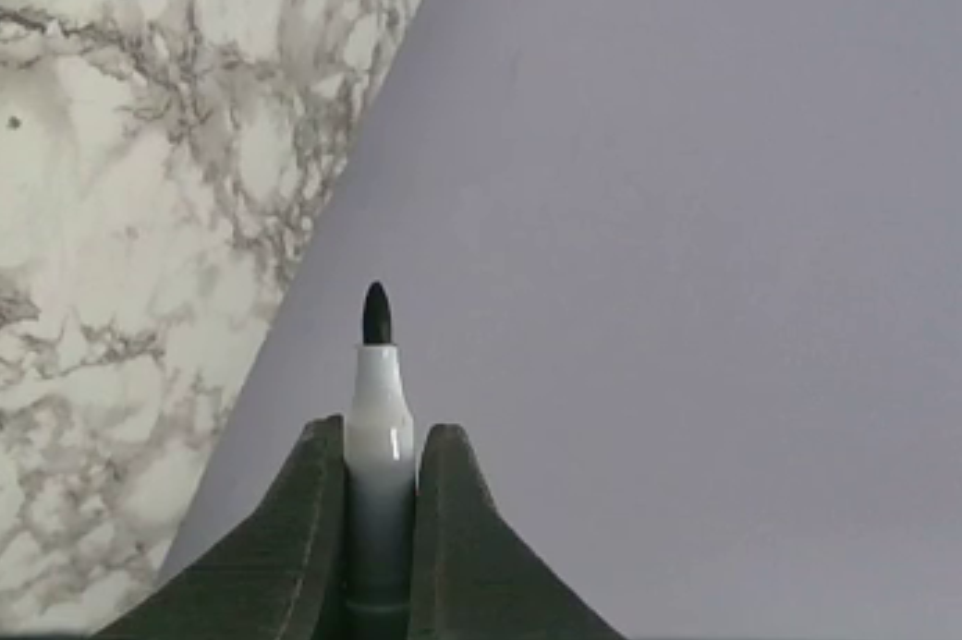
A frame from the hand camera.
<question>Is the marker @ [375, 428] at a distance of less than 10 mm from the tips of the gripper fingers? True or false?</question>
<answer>False.</answer>
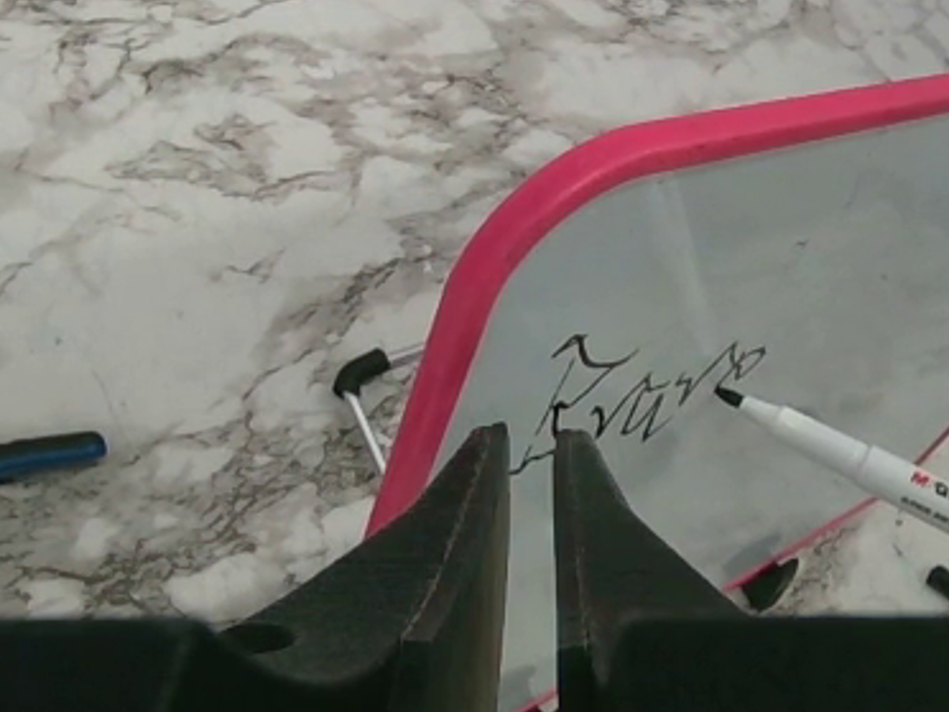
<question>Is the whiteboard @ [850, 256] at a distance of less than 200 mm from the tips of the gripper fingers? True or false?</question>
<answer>True.</answer>
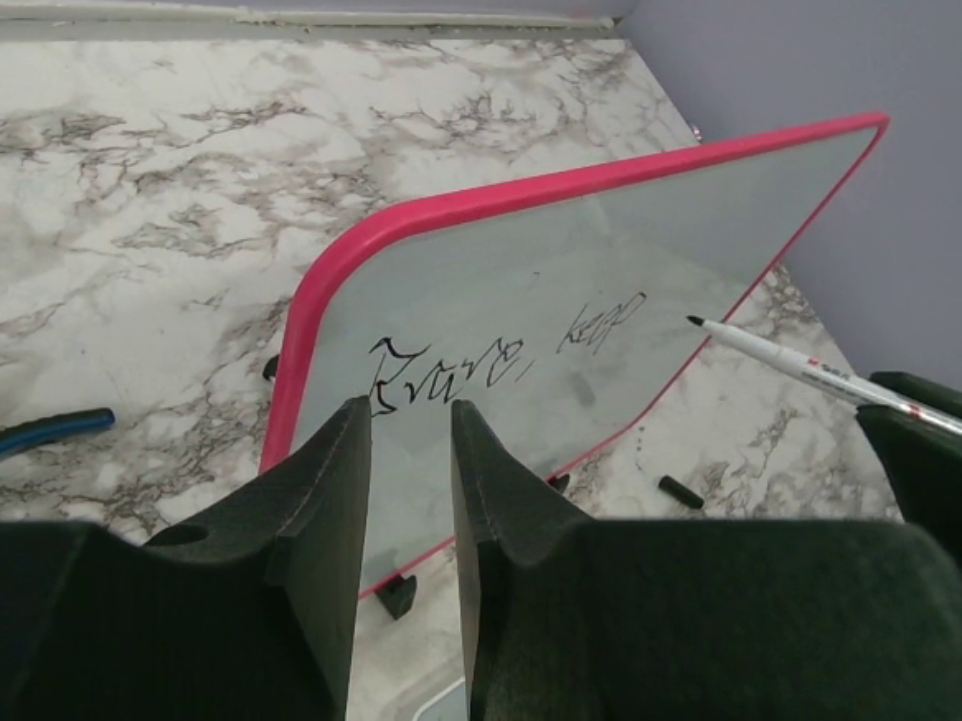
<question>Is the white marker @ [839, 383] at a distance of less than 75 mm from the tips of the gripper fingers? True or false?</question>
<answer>False.</answer>
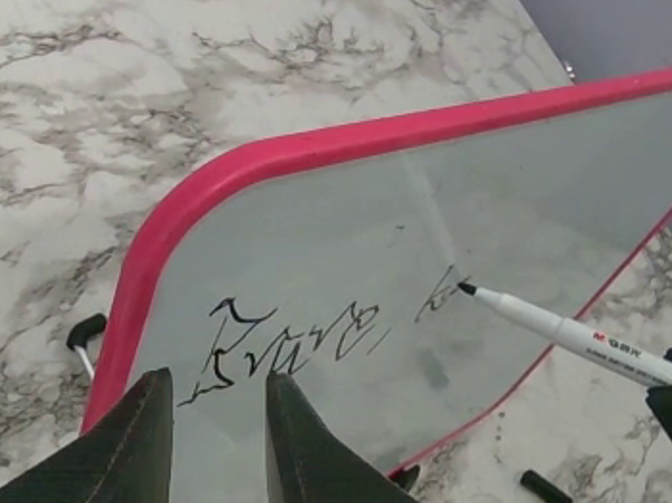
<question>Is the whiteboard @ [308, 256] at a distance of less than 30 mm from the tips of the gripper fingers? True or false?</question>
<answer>False.</answer>
